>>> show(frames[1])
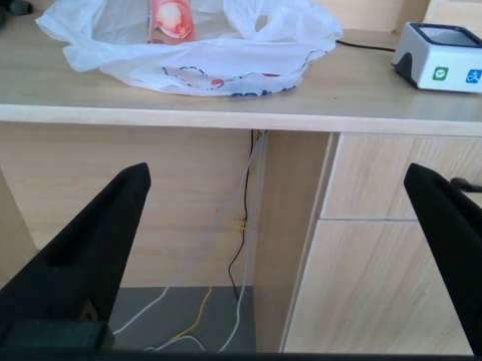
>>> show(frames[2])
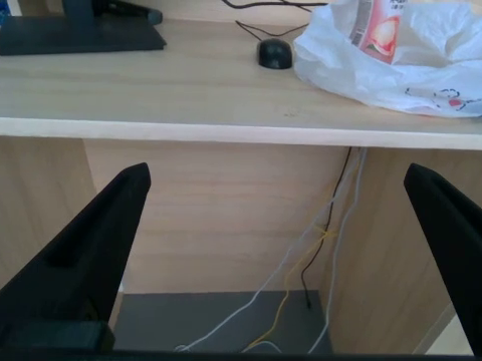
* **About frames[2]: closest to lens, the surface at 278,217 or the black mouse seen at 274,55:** the black mouse seen at 274,55
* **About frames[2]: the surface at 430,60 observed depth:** 48 cm
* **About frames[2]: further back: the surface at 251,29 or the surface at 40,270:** the surface at 251,29
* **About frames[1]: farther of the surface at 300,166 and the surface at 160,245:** the surface at 160,245
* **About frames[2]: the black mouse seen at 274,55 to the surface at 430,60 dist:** 23 cm
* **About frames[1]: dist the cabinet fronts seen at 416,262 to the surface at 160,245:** 84 cm
